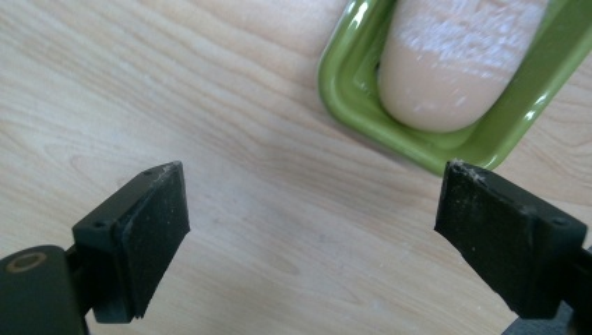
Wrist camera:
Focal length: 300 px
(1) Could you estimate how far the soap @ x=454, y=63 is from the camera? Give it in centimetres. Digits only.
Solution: 12.1
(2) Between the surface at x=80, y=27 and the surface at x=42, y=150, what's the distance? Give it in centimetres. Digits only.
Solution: 7.6
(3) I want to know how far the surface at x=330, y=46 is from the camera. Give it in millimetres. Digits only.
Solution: 124
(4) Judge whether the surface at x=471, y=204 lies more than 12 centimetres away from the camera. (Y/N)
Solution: N
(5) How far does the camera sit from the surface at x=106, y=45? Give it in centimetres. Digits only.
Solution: 15.7
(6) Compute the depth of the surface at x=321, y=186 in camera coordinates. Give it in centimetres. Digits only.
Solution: 18.0
